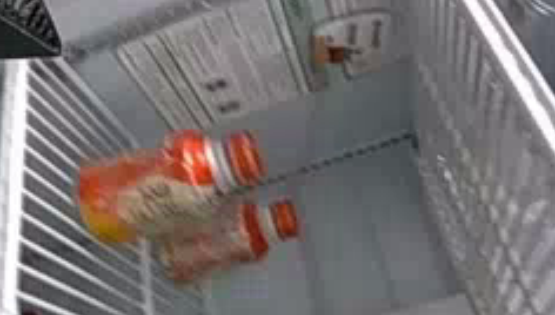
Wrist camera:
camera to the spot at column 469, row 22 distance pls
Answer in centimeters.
28.2cm.

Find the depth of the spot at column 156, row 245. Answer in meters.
0.459m.

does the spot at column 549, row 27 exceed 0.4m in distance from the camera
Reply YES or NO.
YES.

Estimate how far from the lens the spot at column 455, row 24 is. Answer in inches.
13.2in.

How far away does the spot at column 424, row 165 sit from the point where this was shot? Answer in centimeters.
59.4cm.

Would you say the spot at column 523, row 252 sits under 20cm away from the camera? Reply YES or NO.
NO.

